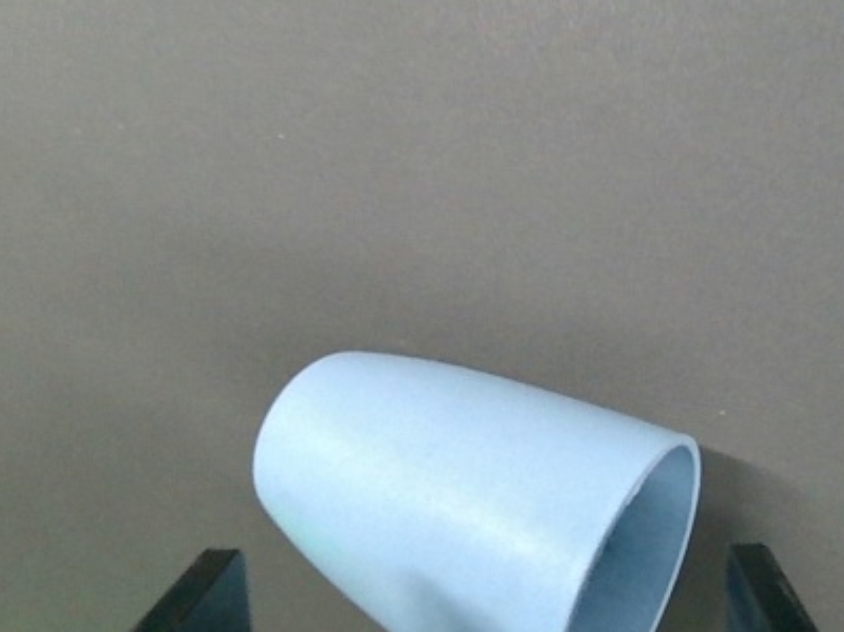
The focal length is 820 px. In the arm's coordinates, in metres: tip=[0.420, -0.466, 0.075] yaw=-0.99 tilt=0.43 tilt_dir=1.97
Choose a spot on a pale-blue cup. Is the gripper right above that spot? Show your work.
Pale-blue cup: at (500, 518)
Spot straight below the gripper: (490, 599)
Gap right in the image ~ 0.002 m
Gap up in the image ~ 0.016 m
Image right, in the arm's axes = (cos(yaw), sin(yaw)) = (cos(-0.99), sin(-0.99)) = (0.549, -0.836)
Image up, in the arm's axes = (-sin(yaw), cos(yaw)) = (0.836, 0.549)
Move = gap right * image right + gap up * image up = 0.002 * (0.549, -0.836) + 0.016 * (0.836, 0.549) = (0.014, 0.007) m
New position = tip + move = (0.420, -0.466) + (0.014, 0.007) = (0.434, -0.459) m
Distance to move = sqrt(0.014**2 + 0.007**2) = 0.016 m
Lined up (within 0.02 m)? 0.016 < 0.02, so yes
